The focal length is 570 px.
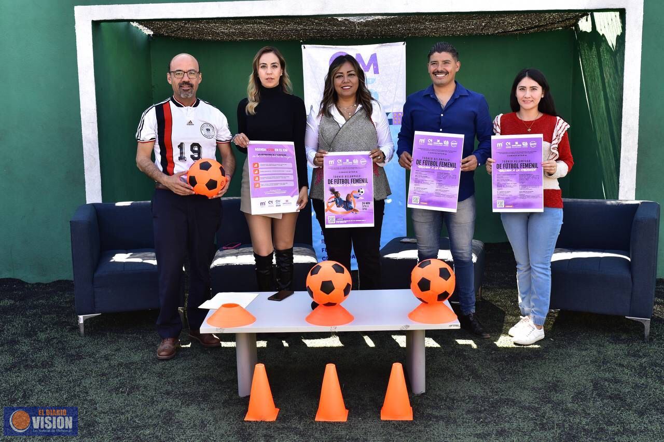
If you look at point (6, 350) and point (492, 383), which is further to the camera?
point (6, 350)

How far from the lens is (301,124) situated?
320cm

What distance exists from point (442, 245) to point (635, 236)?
1.32 metres

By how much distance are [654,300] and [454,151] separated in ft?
7.32

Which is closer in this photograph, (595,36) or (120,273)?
(120,273)

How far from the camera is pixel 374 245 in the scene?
3.32 meters

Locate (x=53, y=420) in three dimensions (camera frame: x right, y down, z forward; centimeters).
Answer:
(-126, 90, 256)

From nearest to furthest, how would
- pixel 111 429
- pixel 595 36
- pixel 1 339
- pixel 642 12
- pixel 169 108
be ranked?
1. pixel 111 429
2. pixel 169 108
3. pixel 1 339
4. pixel 642 12
5. pixel 595 36

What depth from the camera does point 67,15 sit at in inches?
196

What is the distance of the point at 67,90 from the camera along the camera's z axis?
5039mm

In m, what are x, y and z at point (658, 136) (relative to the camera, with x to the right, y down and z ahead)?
(2.83, -0.74, 4.91)

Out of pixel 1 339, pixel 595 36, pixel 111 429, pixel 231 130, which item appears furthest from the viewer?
pixel 231 130

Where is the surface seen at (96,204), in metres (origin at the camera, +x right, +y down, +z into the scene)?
(-1.75, -0.13, 4.20)

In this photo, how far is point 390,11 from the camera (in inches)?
165

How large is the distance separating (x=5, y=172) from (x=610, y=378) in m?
5.06

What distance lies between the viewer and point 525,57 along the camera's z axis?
21.3 feet

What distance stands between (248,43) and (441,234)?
317cm

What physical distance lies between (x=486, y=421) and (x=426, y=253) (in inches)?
47.5

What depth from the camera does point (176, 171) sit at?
3.05m

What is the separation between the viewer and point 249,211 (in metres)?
3.21

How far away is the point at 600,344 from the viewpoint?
11.1 feet

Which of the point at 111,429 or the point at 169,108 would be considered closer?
the point at 111,429

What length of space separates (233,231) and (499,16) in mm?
3088
